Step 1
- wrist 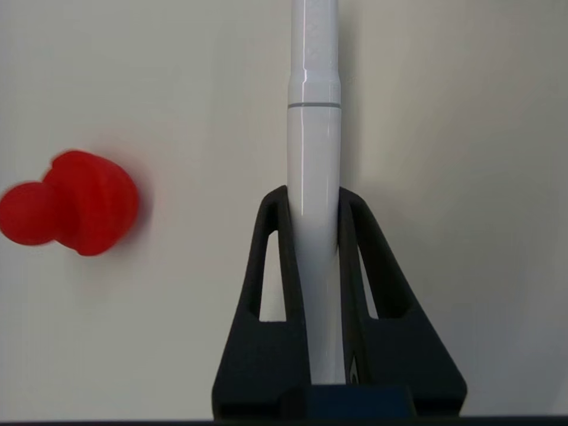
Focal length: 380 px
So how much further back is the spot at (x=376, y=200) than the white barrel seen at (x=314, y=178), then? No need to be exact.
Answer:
~3 cm.
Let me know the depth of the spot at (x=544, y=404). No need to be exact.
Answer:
~14 cm.
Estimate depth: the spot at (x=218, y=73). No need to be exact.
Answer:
~16 cm.
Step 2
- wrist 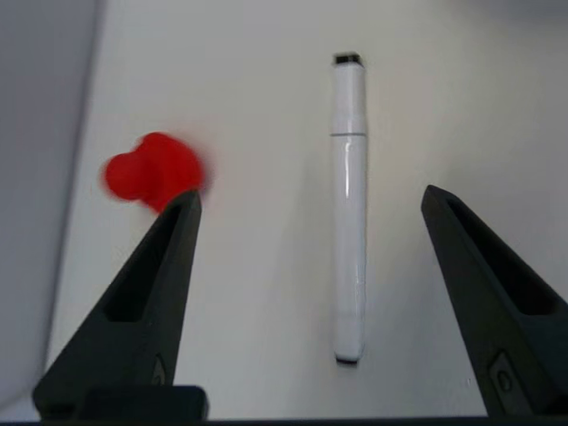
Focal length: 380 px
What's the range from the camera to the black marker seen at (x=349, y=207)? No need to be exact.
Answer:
~20 cm.
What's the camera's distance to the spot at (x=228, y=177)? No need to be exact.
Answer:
~23 cm.
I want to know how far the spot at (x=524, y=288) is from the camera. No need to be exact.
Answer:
~8 cm.
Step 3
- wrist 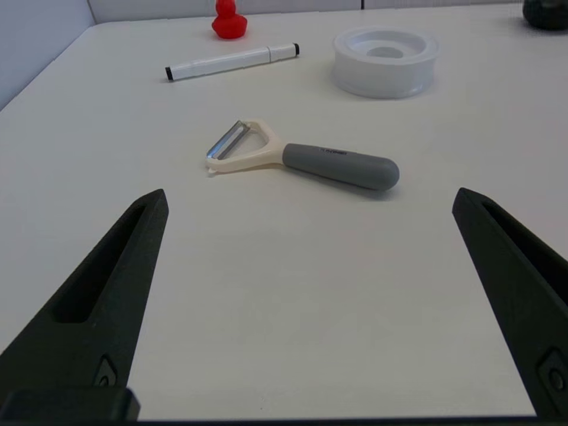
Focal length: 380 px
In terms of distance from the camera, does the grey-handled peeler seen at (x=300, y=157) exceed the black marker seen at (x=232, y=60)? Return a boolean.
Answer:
False
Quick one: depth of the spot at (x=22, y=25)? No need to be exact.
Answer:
~44 cm.
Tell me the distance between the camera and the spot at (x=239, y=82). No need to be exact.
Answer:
~41 cm.
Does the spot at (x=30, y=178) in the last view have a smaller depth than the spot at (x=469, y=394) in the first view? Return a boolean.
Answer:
False
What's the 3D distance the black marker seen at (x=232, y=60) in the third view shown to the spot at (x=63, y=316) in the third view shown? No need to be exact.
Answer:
~41 cm.
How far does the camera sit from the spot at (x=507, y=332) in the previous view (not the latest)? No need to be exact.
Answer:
~8 cm.
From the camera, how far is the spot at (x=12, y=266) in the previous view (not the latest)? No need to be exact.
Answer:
~27 cm.
